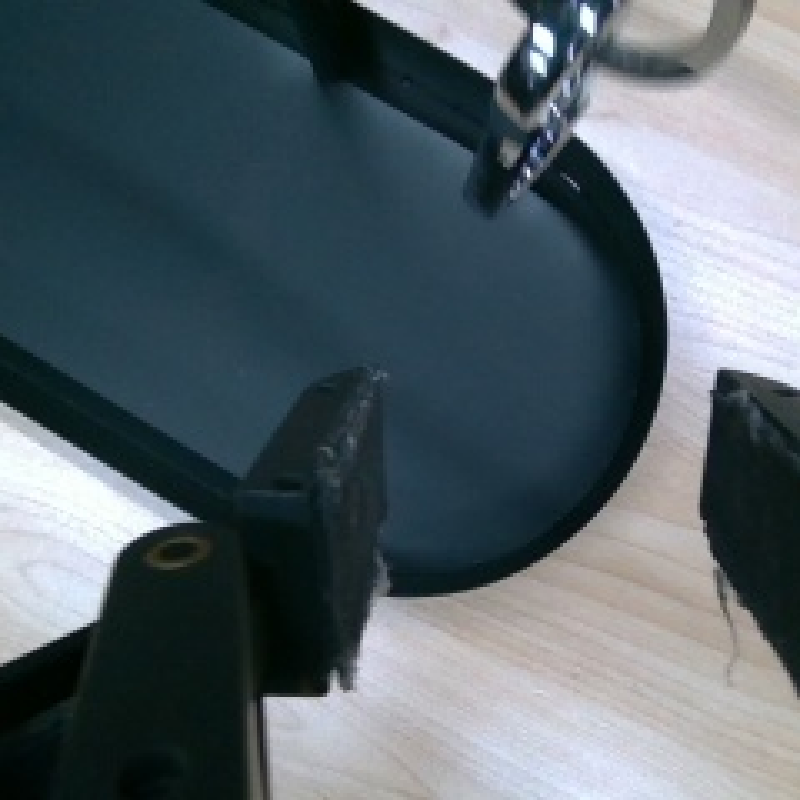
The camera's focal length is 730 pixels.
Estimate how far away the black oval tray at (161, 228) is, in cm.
24.2
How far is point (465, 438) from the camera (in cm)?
23.8
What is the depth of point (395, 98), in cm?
24.2
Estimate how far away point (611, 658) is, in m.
0.236
